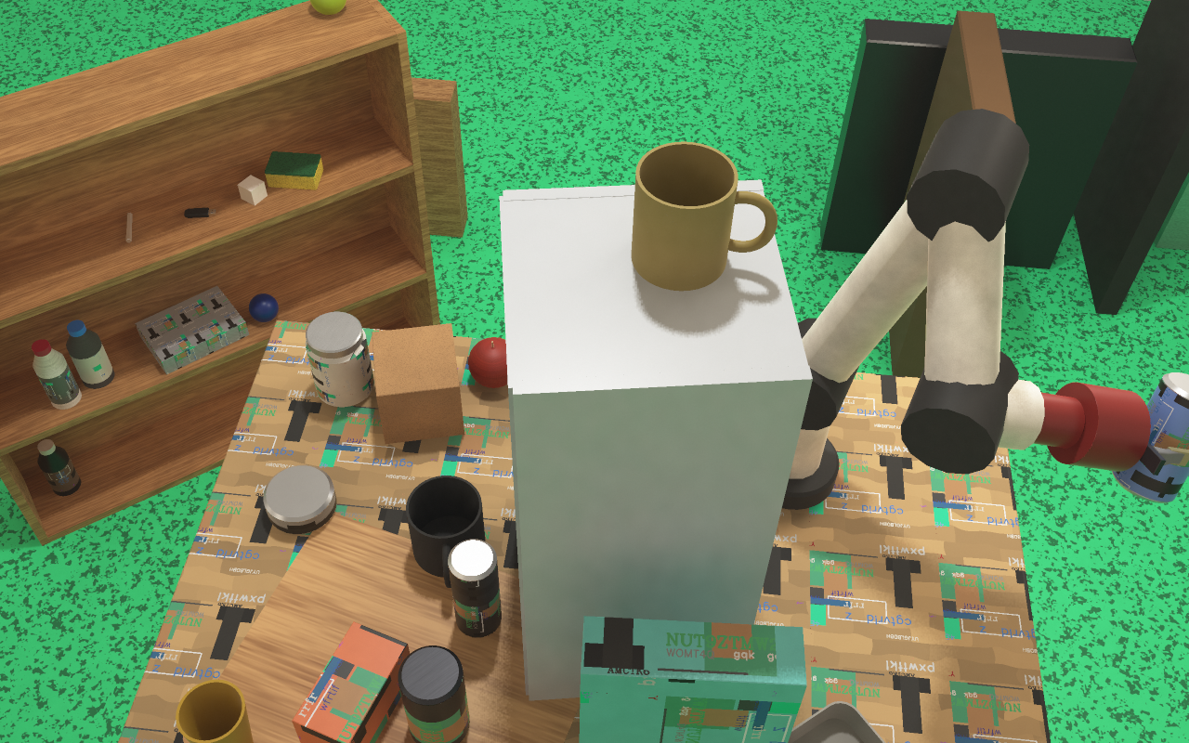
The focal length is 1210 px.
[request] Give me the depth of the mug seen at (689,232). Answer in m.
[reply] about 0.96 m
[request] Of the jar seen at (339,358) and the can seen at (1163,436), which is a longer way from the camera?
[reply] the jar
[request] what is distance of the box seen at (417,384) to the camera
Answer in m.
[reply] about 1.51 m
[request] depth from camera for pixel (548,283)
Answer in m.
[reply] about 1.02 m
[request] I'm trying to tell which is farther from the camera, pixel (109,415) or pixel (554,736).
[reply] pixel (109,415)
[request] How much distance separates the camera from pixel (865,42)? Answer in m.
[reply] about 2.55 m
